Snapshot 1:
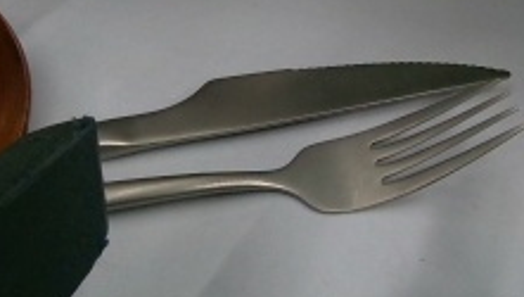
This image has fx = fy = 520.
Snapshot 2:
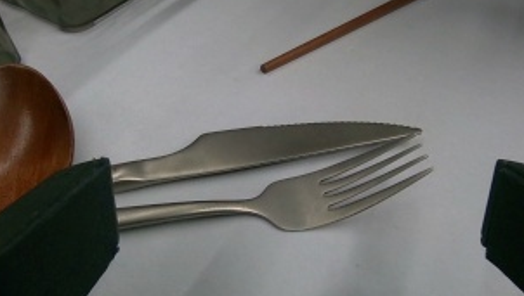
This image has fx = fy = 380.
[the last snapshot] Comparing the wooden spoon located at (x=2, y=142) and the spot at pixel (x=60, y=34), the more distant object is the spot at pixel (x=60, y=34).
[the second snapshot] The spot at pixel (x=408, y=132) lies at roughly 16.8 centimetres from the camera.
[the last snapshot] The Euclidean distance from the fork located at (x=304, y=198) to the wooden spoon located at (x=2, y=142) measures 11.2 centimetres.
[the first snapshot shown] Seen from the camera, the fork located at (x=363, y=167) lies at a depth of 14.6 centimetres.
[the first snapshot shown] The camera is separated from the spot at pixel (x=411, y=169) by 14.7 centimetres.
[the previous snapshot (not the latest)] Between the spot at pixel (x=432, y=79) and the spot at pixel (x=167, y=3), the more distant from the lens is the spot at pixel (x=167, y=3).
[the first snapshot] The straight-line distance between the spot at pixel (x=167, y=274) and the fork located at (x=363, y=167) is 5.9 centimetres.
